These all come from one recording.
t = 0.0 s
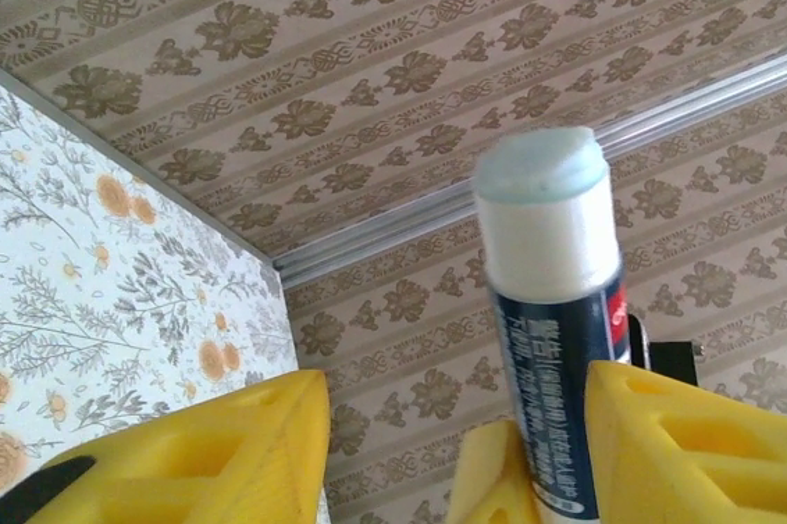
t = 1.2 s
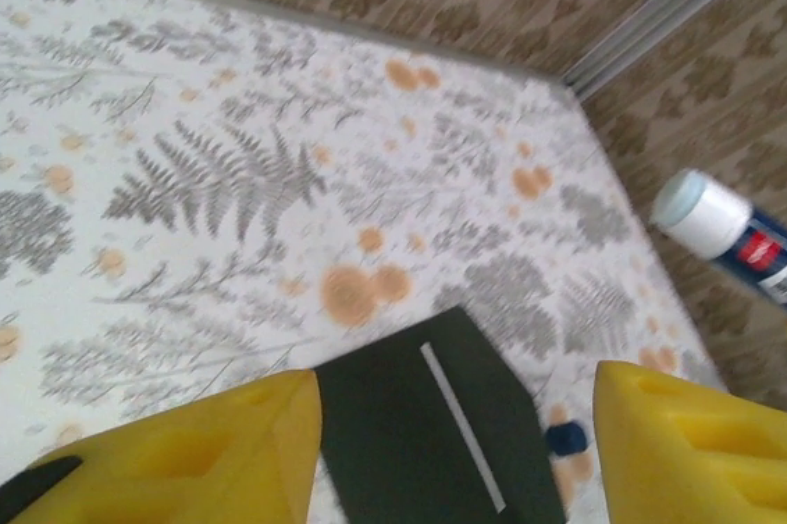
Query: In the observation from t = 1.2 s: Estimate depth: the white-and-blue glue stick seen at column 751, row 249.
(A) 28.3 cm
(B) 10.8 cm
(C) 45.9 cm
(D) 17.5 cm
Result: D
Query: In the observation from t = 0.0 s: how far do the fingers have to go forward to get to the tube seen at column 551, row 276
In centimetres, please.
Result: 0.6 cm
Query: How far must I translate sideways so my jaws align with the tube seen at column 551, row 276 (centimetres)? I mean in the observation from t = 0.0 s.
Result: 1.6 cm right
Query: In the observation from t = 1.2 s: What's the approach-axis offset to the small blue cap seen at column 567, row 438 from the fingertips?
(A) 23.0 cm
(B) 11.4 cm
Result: A
